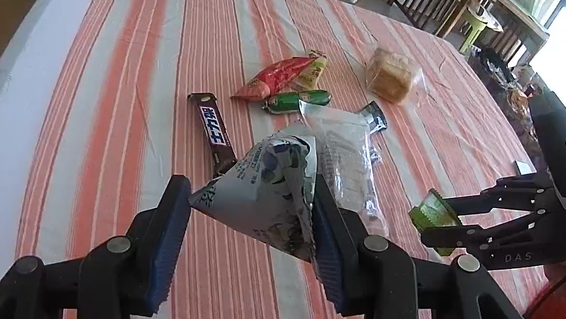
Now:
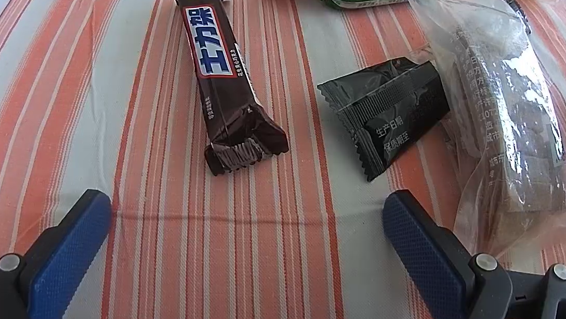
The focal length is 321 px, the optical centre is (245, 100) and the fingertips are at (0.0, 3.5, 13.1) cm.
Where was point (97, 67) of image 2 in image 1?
[150, 128]
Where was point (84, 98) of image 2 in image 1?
[146, 145]
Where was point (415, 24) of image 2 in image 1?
[306, 127]
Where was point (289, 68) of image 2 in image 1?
[245, 142]
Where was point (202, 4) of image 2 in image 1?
[208, 106]
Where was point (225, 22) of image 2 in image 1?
[219, 117]
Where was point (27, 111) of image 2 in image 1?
[109, 147]
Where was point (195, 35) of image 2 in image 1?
[207, 123]
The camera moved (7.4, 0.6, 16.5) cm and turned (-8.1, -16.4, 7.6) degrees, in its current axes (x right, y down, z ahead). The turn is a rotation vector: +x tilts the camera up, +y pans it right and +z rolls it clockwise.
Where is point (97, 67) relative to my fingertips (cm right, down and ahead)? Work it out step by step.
Same point in image 1: (150, 128)
Lens distortion: large, but it has little effect on this depth
Corrected for the turn = (150, 128) rotated by (8.1, 16.4, -7.6) degrees = (246, 88)
Disparity in x = 246 - 97 = 149 px
Pixels from centre = 246 - 245 = 1 px
Depth = (focal length * move right - pixels from centre * move ahead) / disparity = (321 * 7.4 - 1 * 16.5) / 149 = (2375.4 - 16.5) / 149 = 2358.9 / 149 = 15.8 cm
Right of the camera ≈ -7.9 cm
Down from the camera ≈ -1.8 cm
From the fingertips = (right, down, depth) - fingertips = (-7.9, -1.8, 15.8) - (0.0, 3.5, 13.1) = (-7.9, -5.3, 2.7) cm
Between the fingers? no
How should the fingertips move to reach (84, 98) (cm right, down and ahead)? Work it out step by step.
Same point in image 1: (146, 145)
Lens distortion: large, but it has little effect on this depth
Corrected for the turn = (146, 145) rotated by (8.1, 16.4, -7.6) degrees = (245, 104)
Disparity in x = 245 - 84 = 161 px
Pixels from centre = 245 - 245 = 0 px
Depth = (focal length * move right - pixels from centre * move ahead) / disparity = (321 * 7.4 - 0 * 16.5) / 161 = (2375.4 - 0) / 161 = 2375.4 / 161 = 14.8 cm
Right of the camera ≈ -8.1 cm
Down from the camera ≈ -0.1 cm
From the fingertips = (right, down, depth) - fingertips = (-8.1, -0.1, 14.8) - (0.0, 3.5, 13.1) = (-8.1, -3.6, 1.7) cm
Between the fingers? no
